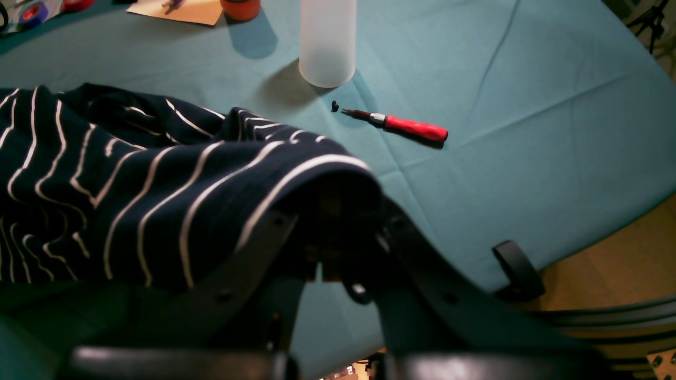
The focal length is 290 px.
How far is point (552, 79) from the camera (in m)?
0.440
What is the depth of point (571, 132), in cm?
40.6
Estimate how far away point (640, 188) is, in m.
0.377
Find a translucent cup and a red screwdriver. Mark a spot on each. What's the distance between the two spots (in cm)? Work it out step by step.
Translucent cup: at (327, 41), depth ~ 36.5 cm
Red screwdriver: at (412, 127), depth ~ 38.1 cm
Gap in the image plane ~ 15.3 cm
Depth gap = 38.1 - 36.5 = 1.6 cm
Total distance = sqrt(gap in the image plane**2 + depth gap**2) = sqrt(15.3**2 + 1.6**2) = 15.4 cm
